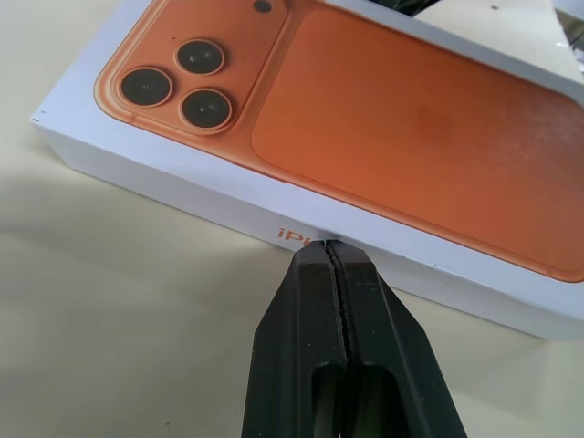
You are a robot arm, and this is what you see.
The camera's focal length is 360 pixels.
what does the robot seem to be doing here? it looks like the gripper is reaching toward or nudging a box on the table.
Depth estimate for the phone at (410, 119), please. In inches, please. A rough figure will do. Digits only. 4
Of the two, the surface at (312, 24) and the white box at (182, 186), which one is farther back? surface at (312, 24)
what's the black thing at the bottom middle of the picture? it's the robot's gripper, with its two fingers closed together.
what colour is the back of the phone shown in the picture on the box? it's orange.
